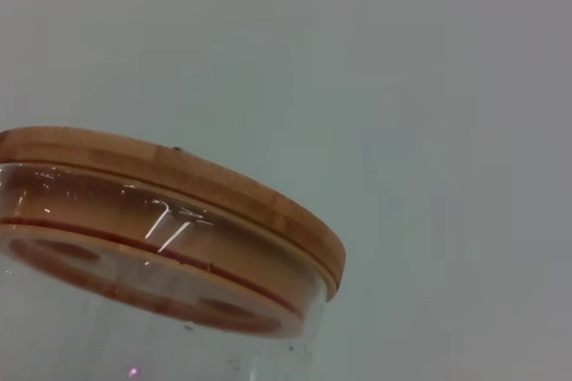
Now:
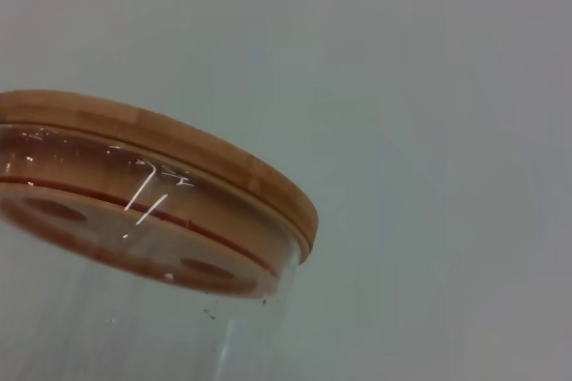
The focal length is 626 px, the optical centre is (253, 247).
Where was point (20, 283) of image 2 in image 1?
[33, 324]
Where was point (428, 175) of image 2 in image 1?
[457, 205]
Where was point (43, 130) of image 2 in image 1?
[54, 170]
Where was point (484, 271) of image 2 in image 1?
[521, 307]
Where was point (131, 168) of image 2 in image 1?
[147, 208]
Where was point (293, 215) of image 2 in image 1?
[320, 254]
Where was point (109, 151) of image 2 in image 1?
[124, 191]
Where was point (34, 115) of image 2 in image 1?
[46, 154]
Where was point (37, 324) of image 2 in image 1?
[51, 367]
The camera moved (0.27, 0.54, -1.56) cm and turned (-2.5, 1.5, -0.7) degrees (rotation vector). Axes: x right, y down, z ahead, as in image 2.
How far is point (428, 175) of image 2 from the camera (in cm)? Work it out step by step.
In image 1: (457, 205)
Lens distortion: small
With the camera's turn undone = (457, 205) rotated by (2.5, -1.5, 0.7) degrees = (440, 180)
Shift in x = 440 − 428 = 12 px
Pixels from centre = 440 − 253 = 187 px
Depth = (focal length × move right − pixels from centre × move ahead) ÷ shift = (626 × 0.27 − 187 × (-1.56)) ÷ 12 = (169.02 − (-291.72)) ÷ 12 = 460.74 ÷ 12 = 38.4 cm
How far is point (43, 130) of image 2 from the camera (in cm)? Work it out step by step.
In image 1: (54, 170)
Lens distortion: small
With the camera's turn undone = (54, 170) rotated by (2.5, -1.5, 0.7) degrees = (36, 139)
Shift in y = 139 − 130 = 9 px, too small to triangulate
Estimated depth ≈ 22.4 cm
